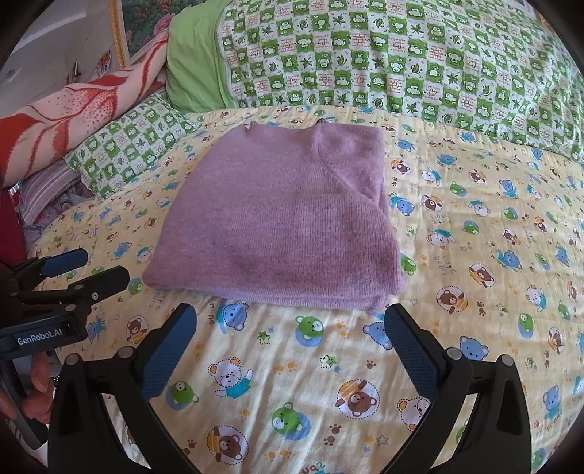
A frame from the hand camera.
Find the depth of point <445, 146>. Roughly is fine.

12 in

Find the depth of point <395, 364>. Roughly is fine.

5 in

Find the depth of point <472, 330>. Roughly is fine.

5 in

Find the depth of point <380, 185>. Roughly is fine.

9 in

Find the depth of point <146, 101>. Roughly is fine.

18 in

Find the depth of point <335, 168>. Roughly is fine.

9 in

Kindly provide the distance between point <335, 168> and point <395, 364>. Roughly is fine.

8 in

